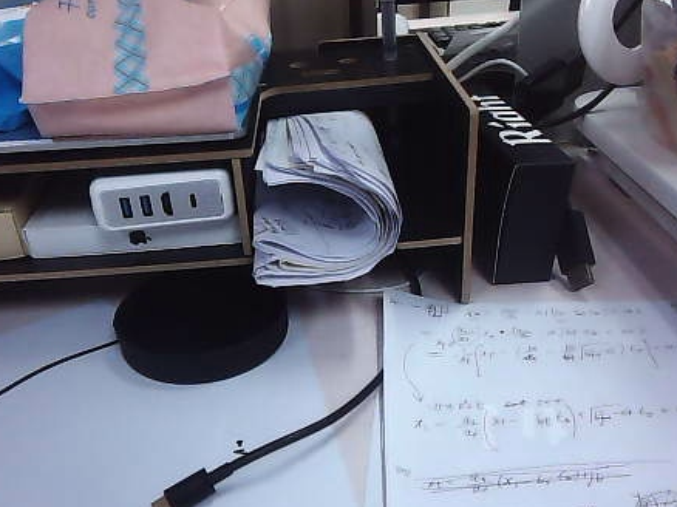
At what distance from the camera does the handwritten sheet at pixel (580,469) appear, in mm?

Roughly 309 millimetres from the viewpoint.

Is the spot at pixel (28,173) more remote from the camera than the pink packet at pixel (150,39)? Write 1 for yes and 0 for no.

1

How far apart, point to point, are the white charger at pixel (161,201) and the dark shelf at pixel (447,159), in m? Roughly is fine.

The distance is about 0.18 metres.

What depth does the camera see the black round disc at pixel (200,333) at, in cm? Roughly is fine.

38 centimetres.

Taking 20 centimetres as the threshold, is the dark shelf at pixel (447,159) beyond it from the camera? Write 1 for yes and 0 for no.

1

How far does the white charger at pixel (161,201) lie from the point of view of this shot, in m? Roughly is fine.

About 0.39 metres.

